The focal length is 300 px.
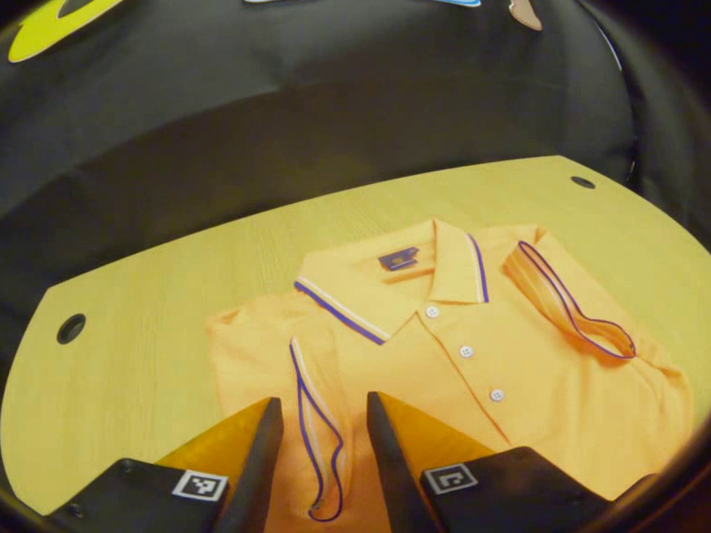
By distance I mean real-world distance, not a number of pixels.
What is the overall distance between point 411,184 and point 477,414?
368mm

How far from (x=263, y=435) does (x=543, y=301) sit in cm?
22.2

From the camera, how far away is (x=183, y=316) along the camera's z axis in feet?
0.789

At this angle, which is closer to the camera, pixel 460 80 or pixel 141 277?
pixel 141 277

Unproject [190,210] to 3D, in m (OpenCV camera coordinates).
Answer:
(-0.238, -0.096, 0.368)

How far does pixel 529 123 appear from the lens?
44.8 centimetres

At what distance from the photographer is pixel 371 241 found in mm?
303

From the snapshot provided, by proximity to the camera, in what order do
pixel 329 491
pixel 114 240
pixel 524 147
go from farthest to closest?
pixel 524 147 → pixel 114 240 → pixel 329 491

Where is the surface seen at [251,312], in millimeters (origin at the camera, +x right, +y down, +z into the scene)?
(-88, 44, 233)

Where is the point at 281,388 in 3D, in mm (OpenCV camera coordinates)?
(-47, 91, 172)

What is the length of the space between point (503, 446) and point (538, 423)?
30 millimetres

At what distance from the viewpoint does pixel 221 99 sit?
0.944 feet

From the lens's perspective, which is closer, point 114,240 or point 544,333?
point 544,333

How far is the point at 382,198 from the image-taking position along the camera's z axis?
39.6cm

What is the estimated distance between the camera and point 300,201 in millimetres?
413

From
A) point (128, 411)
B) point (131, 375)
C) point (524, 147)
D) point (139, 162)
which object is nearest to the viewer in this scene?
point (128, 411)

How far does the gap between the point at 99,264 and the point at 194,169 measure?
26.0 cm

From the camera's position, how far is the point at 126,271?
0.311 metres

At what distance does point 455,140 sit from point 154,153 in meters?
0.463

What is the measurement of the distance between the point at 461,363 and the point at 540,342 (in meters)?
0.069

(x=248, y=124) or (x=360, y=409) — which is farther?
(x=248, y=124)

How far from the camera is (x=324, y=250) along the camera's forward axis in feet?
0.985

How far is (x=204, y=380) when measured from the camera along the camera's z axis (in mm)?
182
